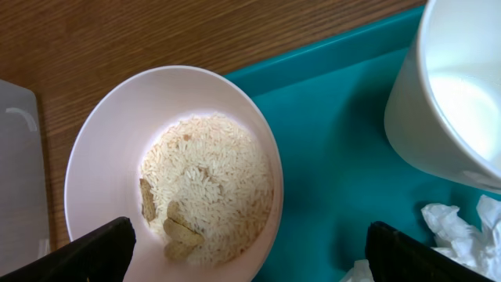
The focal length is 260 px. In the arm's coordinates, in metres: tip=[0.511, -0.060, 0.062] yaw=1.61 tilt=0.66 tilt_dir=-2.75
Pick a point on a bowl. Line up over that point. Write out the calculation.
Bowl: pixel (173, 92)
Spot straight below the gripper: (270, 216)
Error right in the picture ≈ -0.052 m
Error up in the picture ≈ 0.068 m
Picture right, in the arm's axes = (cos(yaw), sin(yaw)) = (cos(1.61), sin(1.61)) = (-0.039, 0.999)
Picture up, in the arm's axes = (-sin(yaw), cos(yaw)) = (-0.999, -0.039)
Move = error right × picture right + error up × picture up = -0.052 × (-0.039, 0.999) + 0.068 × (-0.999, -0.039) = (-0.066, -0.055) m
Goal = tip + move = (0.511, -0.060) + (-0.066, -0.055) = (0.445, -0.115) m
Distance to move = √((-0.066)² + (-0.055)²) = 0.086 m
Already lined up (within 0.02 m)? 0.086 ≥ 0.02, so no
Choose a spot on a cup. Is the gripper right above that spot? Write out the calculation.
Cup: pixel (442, 113)
Spot straight below the gripper: (270, 216)
Error right in the picture ≈ 0.055 m
Error up in the picture ≈ 0.035 m
Picture right, in the arm's axes = (cos(yaw), sin(yaw)) = (cos(1.61), sin(1.61)) = (-0.039, 0.999)
Picture up, in the arm's axes = (-sin(yaw), cos(yaw)) = (-0.999, -0.039)
Move = error right × picture right + error up × picture up = 0.055 × (-0.039, 0.999) + 0.035 × (-0.999, -0.039) = (-0.037, 0.054) m
Goal = tip + move = (0.511, -0.060) + (-0.037, 0.054) = (0.474, -0.006) m
Distance to move = √((-0.037)² + 0.054²) = 0.065 m
Lined up (within 0.02 m)? 0.065 ≥ 0.02, so no
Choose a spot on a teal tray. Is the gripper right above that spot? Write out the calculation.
Teal tray: pixel (318, 88)
Spot straight below the gripper: (270, 216)
Error right in the picture ≈ 0.027 m
Error up in the picture ≈ 0.075 m
Picture right, in the arm's axes = (cos(yaw), sin(yaw)) = (cos(1.61), sin(1.61)) = (-0.039, 0.999)
Picture up, in the arm's axes = (-sin(yaw), cos(yaw)) = (-0.999, -0.039)
Move = error right × picture right + error up × picture up = 0.027 × (-0.039, 0.999) + 0.075 × (-0.999, -0.039) = (-0.076, 0.024) m
Goal = tip + move = (0.511, -0.060) + (-0.076, 0.024) = (0.435, -0.036) m
Distance to move = √((-0.076)² + 0.024²) = 0.080 m
Lined up (within 0.02 m)? 0.080 ≥ 0.02, so no
